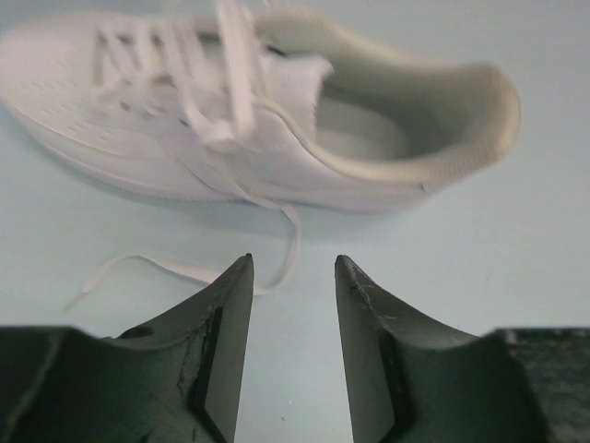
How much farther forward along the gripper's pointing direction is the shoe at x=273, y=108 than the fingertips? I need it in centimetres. Estimated 4.3 centimetres.
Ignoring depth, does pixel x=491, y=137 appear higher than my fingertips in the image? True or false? True.
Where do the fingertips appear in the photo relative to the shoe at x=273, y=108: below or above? The fingertips appear below the shoe at x=273, y=108 in the photo.
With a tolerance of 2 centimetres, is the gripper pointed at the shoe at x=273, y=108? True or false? False.
